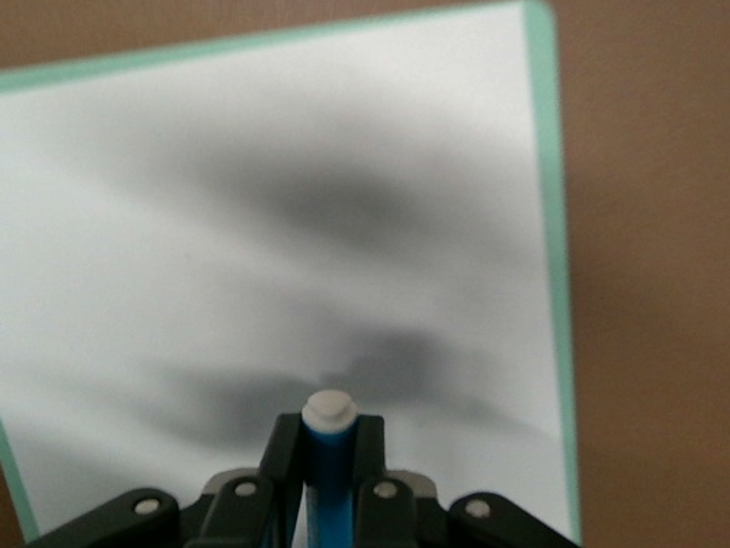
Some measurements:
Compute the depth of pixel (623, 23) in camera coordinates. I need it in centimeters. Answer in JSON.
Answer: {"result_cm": 17.7}
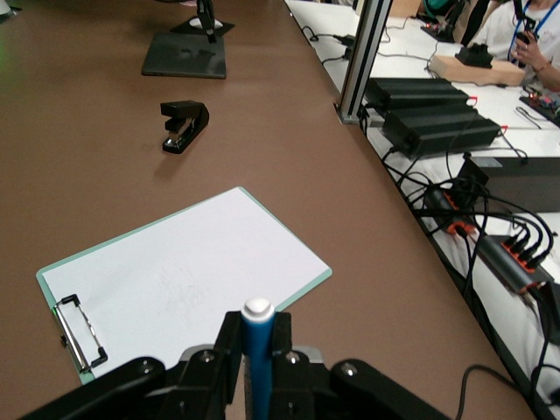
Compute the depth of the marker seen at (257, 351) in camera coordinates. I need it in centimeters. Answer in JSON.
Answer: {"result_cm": 14.8}
